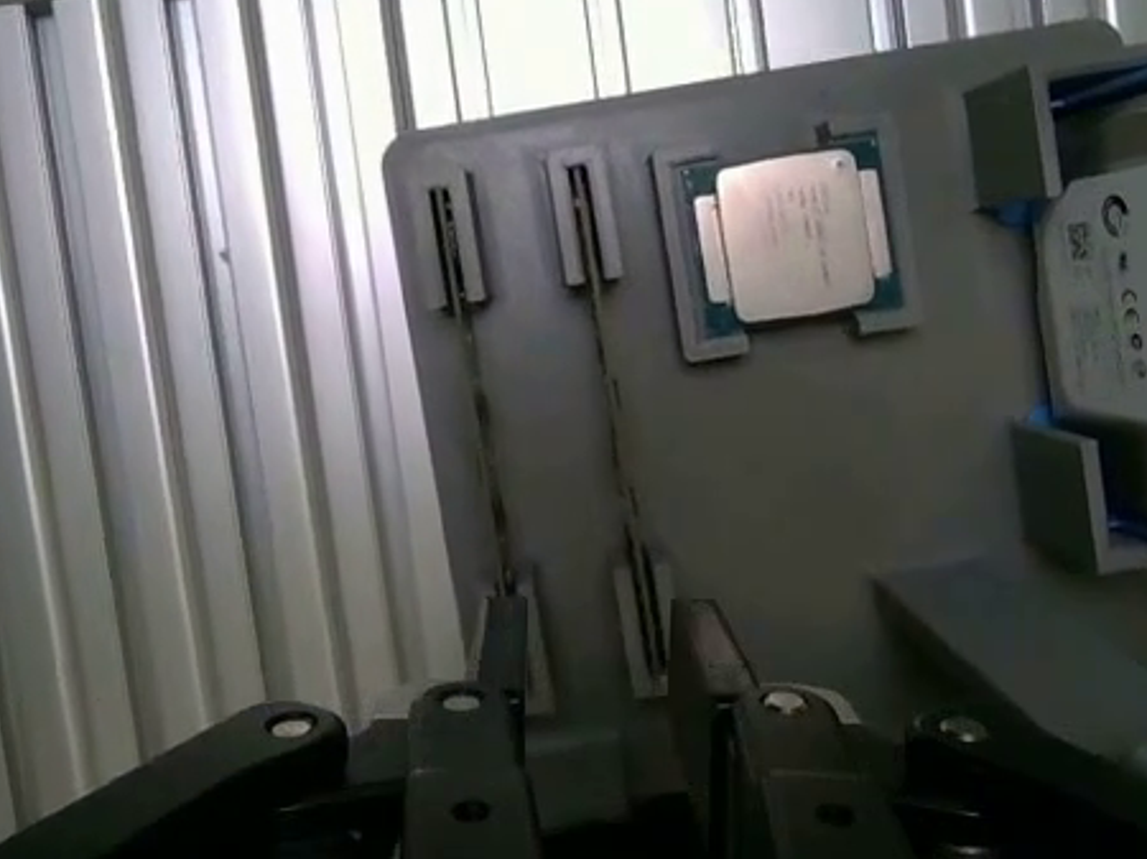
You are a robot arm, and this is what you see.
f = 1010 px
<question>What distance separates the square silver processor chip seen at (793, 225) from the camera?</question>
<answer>26.4cm</answer>
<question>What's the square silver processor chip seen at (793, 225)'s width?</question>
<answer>3.8cm</answer>
